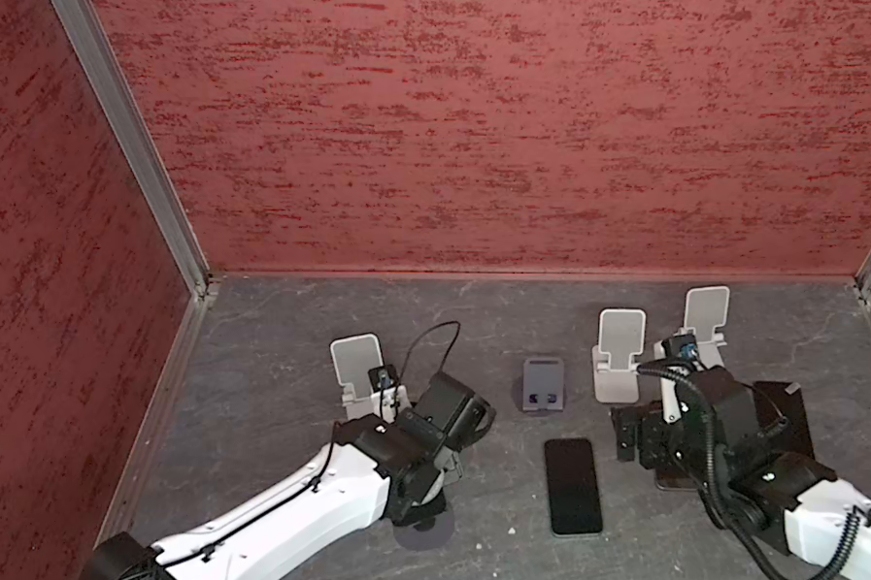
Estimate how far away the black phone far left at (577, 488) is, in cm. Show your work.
Edges: (577, 445), (577, 532)
Actual span ≈ 12.6 cm
Span in pixels = 532 - 445 = 87 px
Focal length ≈ 700 px
Depth = focal length · actual span / span in pixels = 700 · 12.6 / 87 = 101.4 cm
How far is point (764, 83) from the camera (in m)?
0.972
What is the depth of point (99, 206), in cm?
97.1
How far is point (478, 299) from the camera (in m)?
1.208
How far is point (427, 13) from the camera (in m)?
0.895
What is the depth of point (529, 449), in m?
1.020
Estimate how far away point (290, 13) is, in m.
0.901
